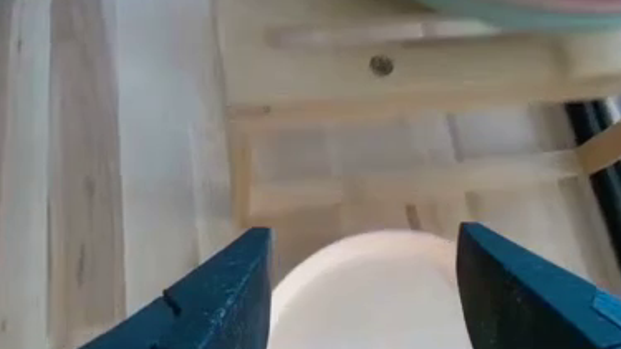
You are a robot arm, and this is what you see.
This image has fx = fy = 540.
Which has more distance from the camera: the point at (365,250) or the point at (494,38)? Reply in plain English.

Looks like the point at (365,250).

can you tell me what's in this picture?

a gripper's two dark blue fingers are around a pale round dish-like object, with a light wooden rack and a teal and pink rounded item above it on a wood-look surface.

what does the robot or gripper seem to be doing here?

it seems to be picking up or placing a pale round dish near a wooden rack.

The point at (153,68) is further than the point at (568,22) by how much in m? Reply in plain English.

Around 0.201 m deeper.

